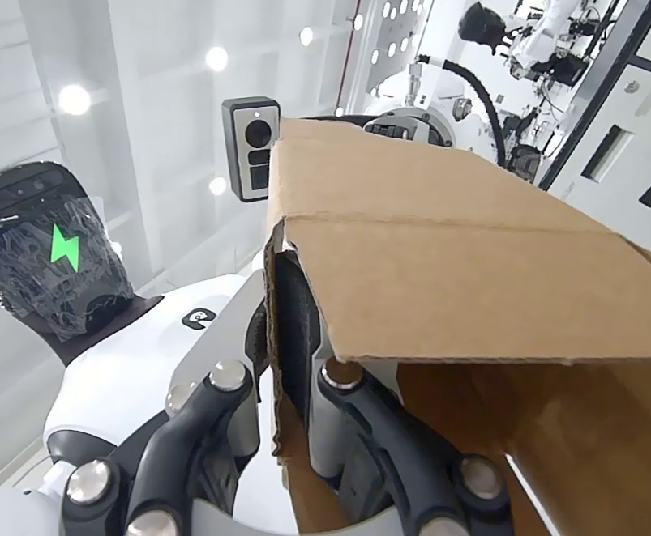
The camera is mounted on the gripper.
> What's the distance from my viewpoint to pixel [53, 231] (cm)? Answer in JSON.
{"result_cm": 42.3}
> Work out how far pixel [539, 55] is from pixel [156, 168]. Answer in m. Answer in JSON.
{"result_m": 3.521}
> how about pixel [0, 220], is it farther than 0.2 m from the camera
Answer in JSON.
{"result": true}
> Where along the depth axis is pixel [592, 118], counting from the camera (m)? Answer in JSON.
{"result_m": 0.803}
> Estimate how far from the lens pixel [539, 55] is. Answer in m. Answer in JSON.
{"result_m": 1.785}
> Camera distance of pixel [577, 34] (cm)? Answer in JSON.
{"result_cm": 331.6}
